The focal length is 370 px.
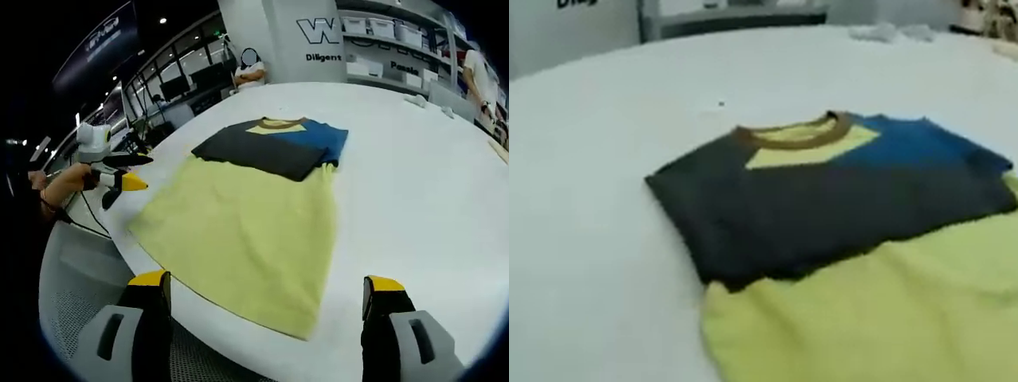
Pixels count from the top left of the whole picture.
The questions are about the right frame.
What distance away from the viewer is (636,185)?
1.073 ft

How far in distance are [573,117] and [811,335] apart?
1.547 ft

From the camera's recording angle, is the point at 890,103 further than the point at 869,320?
Yes

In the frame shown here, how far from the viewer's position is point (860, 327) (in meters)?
0.192

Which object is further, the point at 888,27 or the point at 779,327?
the point at 888,27

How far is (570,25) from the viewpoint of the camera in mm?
2075

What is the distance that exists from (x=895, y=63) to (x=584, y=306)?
0.742 m

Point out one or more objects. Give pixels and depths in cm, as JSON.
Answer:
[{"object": "yellow cloth template", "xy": [947, 380], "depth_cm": 15.7}]

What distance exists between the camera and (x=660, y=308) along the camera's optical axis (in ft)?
0.693

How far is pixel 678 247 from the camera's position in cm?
25.7

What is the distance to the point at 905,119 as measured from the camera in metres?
0.454

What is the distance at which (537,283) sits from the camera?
0.226m

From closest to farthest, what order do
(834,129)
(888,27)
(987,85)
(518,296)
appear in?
(518,296), (834,129), (987,85), (888,27)

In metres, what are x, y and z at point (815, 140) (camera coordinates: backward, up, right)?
(-0.383, 0.054, 0.054)

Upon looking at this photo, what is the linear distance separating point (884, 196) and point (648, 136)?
0.270 m

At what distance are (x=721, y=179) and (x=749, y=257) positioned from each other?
0.103 metres

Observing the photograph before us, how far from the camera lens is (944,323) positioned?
0.189 metres

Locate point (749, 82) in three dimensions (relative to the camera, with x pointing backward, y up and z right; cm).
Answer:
(-57.0, 17.2, -2.5)
